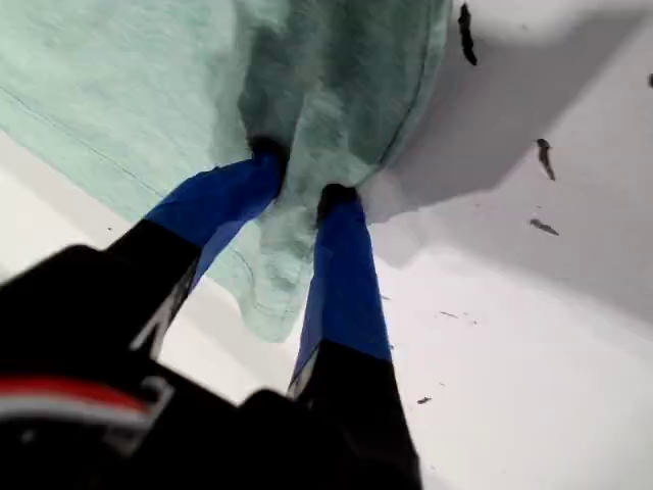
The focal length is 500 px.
In this photo, of point x=553, y=285 and point x=559, y=391, the more distant one is point x=559, y=391.
Point x=495, y=34 is at a depth of 10.8 cm.
From the look of it, point x=588, y=79 is 10.4 cm from the camera.
